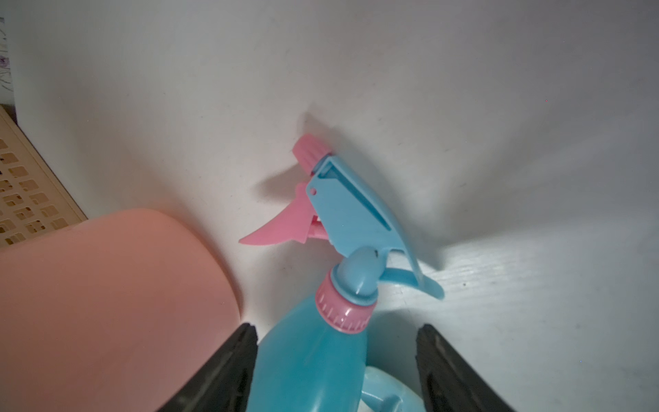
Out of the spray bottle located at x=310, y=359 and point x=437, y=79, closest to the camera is point x=437, y=79.
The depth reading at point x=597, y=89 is 0.067 meters.
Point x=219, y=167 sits 0.159 meters from the camera.
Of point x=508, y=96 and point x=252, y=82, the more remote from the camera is point x=252, y=82.
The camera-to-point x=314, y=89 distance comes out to 0.106 meters.
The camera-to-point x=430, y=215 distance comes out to 0.106 meters.
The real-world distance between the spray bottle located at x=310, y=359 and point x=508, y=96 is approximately 0.125 meters.
